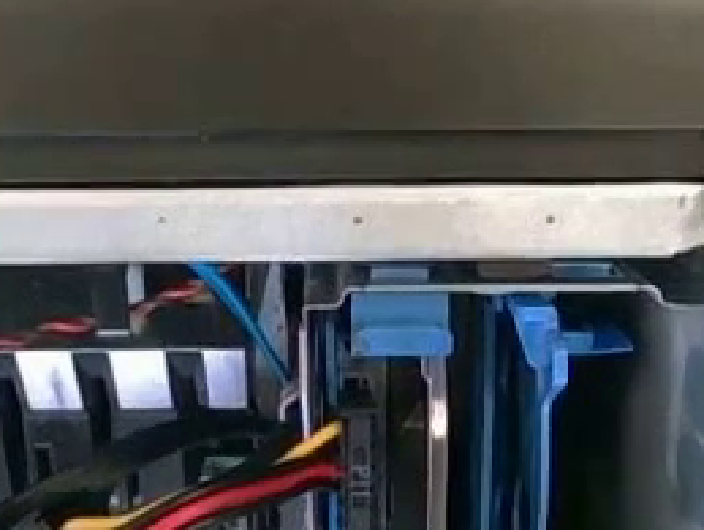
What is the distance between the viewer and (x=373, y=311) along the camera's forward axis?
175mm

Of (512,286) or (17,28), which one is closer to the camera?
(17,28)

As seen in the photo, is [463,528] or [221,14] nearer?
[221,14]

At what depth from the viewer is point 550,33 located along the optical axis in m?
0.151

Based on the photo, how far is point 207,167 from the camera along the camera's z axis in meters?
0.156

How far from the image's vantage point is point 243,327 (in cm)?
23.1

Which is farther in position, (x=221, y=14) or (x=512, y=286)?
(x=512, y=286)

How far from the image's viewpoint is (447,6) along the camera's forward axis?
151 mm

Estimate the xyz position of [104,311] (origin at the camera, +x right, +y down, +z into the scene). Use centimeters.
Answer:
(-5.2, 1.0, 22.5)

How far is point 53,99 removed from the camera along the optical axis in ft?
0.498

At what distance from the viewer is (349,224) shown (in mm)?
158

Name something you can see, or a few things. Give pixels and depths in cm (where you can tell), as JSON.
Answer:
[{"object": "power cable", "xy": [161, 528]}, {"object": "disk", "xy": [390, 498], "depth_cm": 18.8}]

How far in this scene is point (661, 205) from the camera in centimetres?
15.8

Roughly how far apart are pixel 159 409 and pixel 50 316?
3.4 cm

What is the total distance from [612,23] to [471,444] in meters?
0.107

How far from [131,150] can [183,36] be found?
1.8 cm

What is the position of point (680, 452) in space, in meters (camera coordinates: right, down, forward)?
(0.065, 0.037, 0.208)
